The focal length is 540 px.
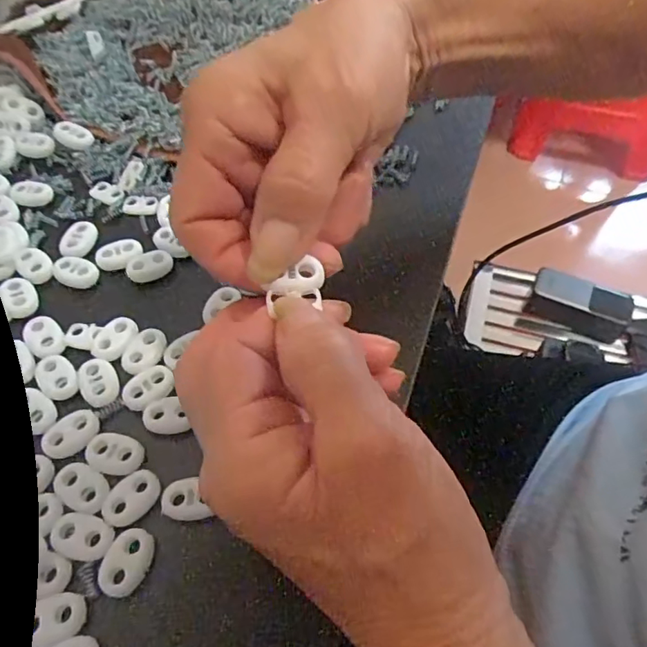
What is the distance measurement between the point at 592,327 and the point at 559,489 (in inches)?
20.22

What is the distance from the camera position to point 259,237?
17.4 centimetres

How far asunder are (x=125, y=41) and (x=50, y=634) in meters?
0.371

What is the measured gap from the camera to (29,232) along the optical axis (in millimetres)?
284

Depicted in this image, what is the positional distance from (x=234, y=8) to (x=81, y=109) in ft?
0.449

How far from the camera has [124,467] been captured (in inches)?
8.25

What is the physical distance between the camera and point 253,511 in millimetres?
142

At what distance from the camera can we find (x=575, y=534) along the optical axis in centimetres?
25.2

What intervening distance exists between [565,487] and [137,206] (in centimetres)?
27.3

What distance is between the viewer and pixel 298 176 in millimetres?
168

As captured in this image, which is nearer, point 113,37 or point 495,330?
point 113,37

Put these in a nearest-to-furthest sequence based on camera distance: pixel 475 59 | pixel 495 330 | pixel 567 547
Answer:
pixel 475 59 → pixel 567 547 → pixel 495 330

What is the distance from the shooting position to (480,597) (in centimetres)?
13.6

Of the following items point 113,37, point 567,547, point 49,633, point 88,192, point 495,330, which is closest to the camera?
point 49,633

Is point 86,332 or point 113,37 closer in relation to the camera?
point 86,332

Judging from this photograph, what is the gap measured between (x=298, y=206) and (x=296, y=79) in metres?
0.042

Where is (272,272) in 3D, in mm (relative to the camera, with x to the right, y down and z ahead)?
(-17, -17, 177)

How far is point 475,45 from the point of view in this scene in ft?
0.721

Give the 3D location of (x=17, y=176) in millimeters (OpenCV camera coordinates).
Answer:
(-175, -84, 307)

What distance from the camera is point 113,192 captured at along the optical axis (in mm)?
302

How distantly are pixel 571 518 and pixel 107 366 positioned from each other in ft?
0.740

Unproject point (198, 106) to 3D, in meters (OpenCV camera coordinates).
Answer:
(-0.041, -0.072, 0.178)

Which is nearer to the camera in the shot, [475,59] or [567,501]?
[475,59]
